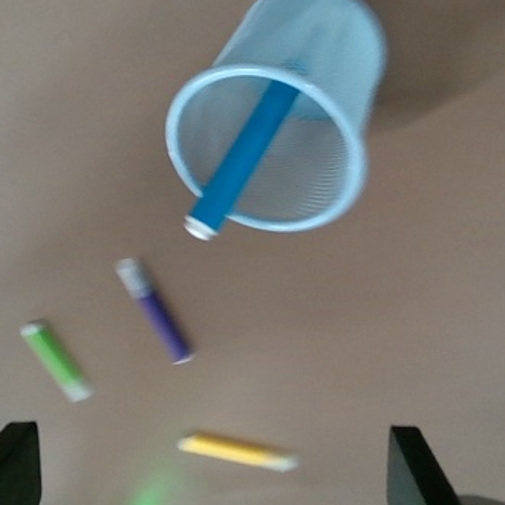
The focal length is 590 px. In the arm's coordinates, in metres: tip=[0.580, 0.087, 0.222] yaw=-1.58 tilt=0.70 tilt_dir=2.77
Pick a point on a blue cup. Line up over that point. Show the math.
Blue cup: pixel (279, 112)
Going straight down, the gripper lands at: (354, 56)
Error right in the image ≈ -0.026 m
Error up in the image ≈ -0.001 m
Image right, in the arm's axes = (cos(yaw), sin(yaw)) = (cos(-1.58), sin(-1.58)) = (-0.009, -1.000)
Image up, in the arm's axes = (-sin(yaw), cos(yaw)) = (1.000, -0.009)
Move = error right * image right + error up * image up = -0.026 * (-0.009, -1.000) + (-0.001) * (1.000, -0.009) = (-0.001, 0.026) m
Goal = tip + move = (0.580, 0.087) + (-0.001, 0.026) = (0.579, 0.113) m
Length of the move = sqrt((-0.001)^2 + 0.026^2) = 0.026 m
Lined up before the move (within 0.02 m)? 0.026 >= 0.02, so no
